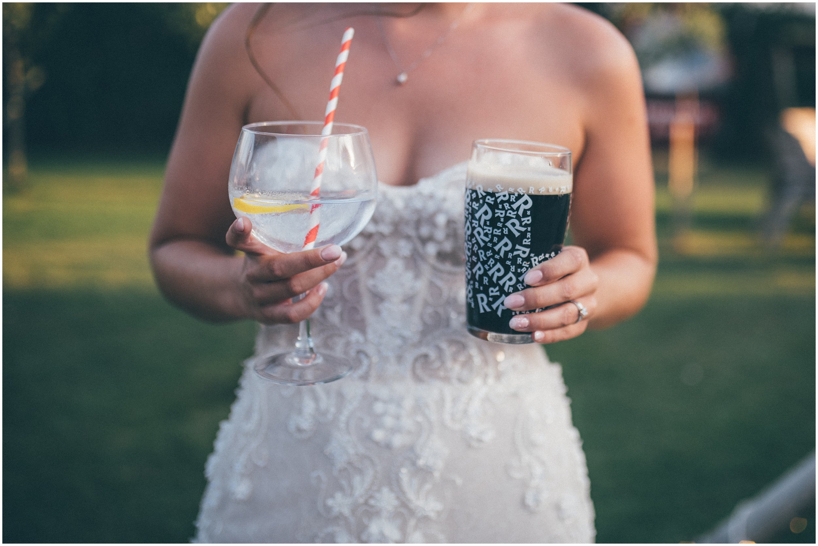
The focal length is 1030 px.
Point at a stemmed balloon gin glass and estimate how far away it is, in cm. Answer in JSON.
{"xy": [303, 212], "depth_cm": 76.7}
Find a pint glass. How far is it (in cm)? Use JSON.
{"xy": [511, 225], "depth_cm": 80.4}
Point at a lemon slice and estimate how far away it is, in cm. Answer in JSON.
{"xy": [264, 208], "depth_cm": 76.3}
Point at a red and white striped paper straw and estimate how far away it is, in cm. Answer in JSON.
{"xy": [326, 133], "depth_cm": 78.0}
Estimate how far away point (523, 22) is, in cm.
99.9
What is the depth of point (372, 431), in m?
0.950
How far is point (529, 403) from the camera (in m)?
0.975
